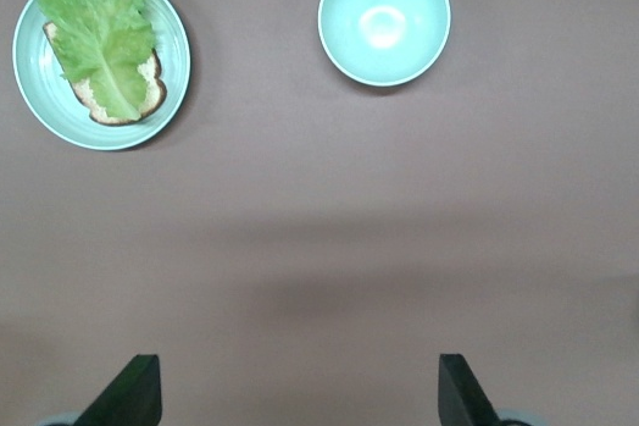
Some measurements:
Prompt: For alignment with the pale green bowl at <384, 12>, is a rightward move of the end effector required? Return a boolean.
Response: true

Prompt: How big a vertical shift, in the tool frame, aims the gripper at the pale green bowl at <384, 12>? Measure in inches. A rough figure will do. Use signs: + is up.
Response: +9

Prompt: Along the gripper's pointing direction, how far is the fingertip plane from the pale green bowl at <384, 12>? Measure in inches. A rough figure will do.
Response: 15

